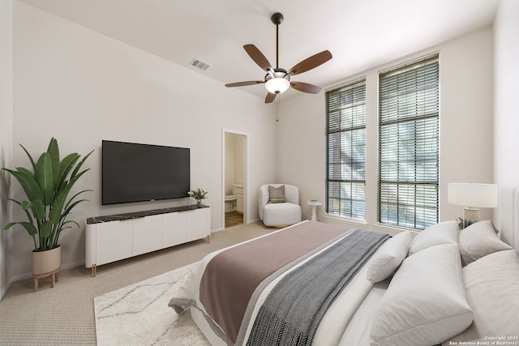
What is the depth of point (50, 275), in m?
2.139
